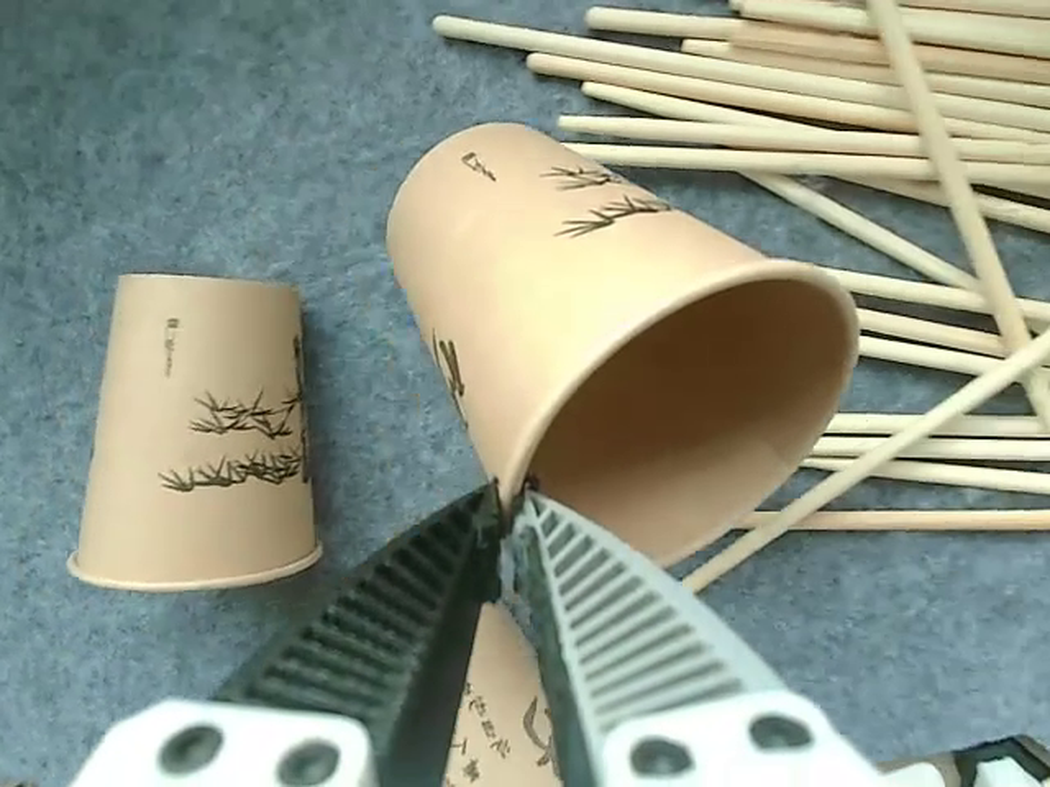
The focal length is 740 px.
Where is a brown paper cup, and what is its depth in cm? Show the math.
Position in the image: (199, 500)
Edge pixels: (195, 277), (195, 587)
Size in pixels = 587 - 277 = 310 px
Actual size ~ 8.4 cm
Distance from the camera = focal length * actual size / size in pixels = 740 * 8.4 / 310 = 20.1 cm
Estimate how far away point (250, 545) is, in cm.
20.5
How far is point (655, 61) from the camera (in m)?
0.21
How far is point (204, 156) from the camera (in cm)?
26.1
